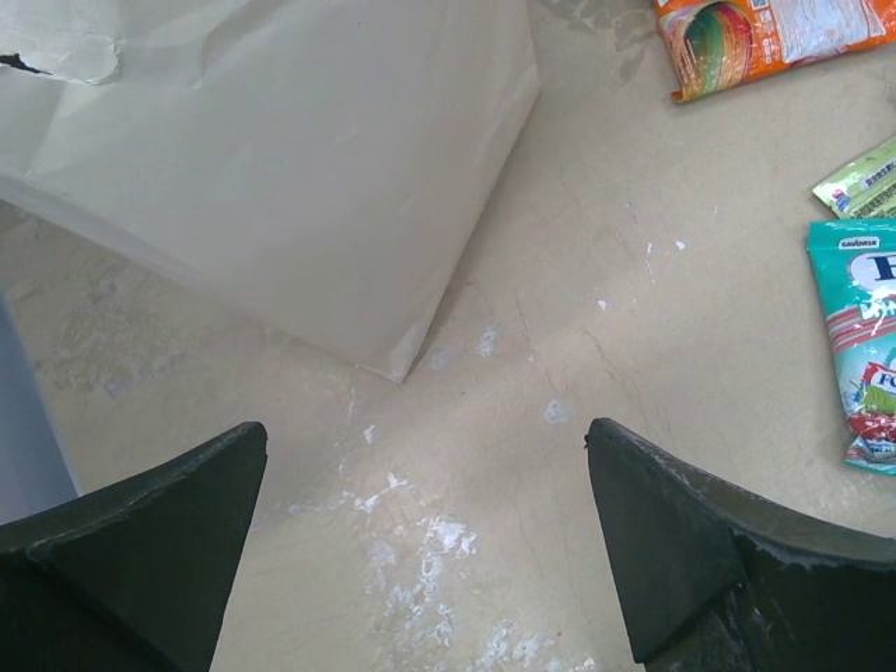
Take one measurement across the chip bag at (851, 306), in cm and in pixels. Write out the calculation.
Actual size ≈ 16.3 cm
Edge pixels: (851, 221), (851, 464)
Apparent size = 464 − 221 = 243 px
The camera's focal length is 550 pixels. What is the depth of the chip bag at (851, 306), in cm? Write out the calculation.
Depth = focal length × actual size ÷ apparent size = 550 × 16.3 ÷ 243 = 36.9 cm
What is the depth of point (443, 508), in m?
0.379
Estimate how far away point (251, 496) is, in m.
0.137
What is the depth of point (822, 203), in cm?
38.5
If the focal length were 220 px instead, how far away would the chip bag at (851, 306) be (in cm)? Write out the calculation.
Depth = focal length × actual size ÷ apparent size = 220 × 16.3 ÷ 243 = 14.8 cm
